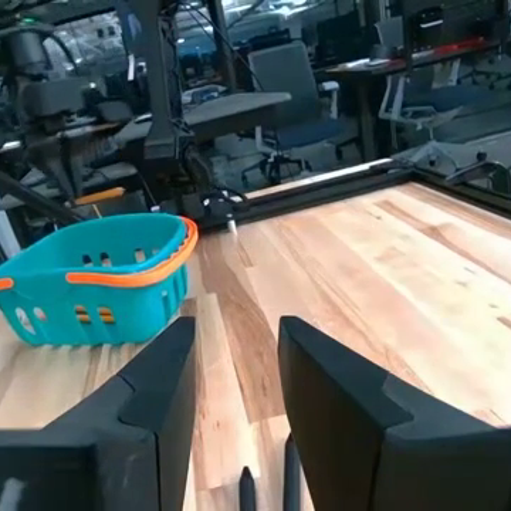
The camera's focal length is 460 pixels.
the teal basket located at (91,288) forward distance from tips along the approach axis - 0.323 meters
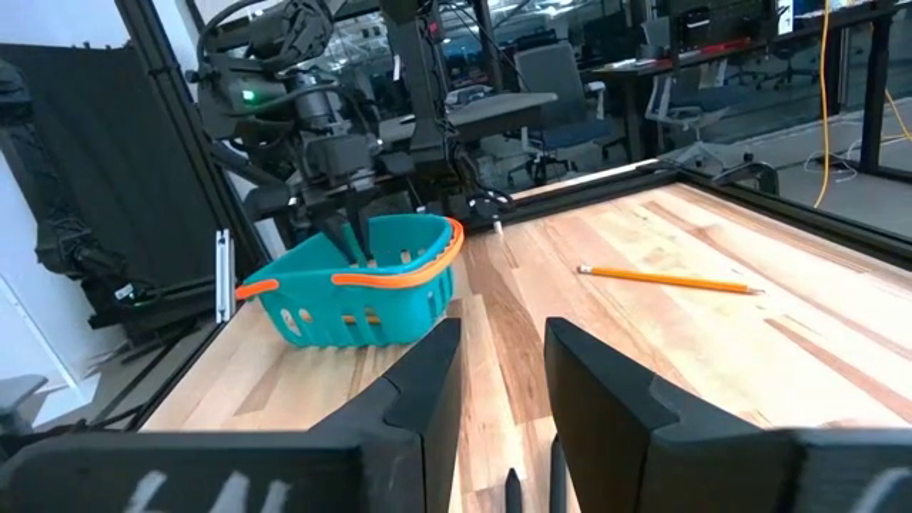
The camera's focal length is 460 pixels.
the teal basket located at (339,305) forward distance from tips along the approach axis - 0.337 meters
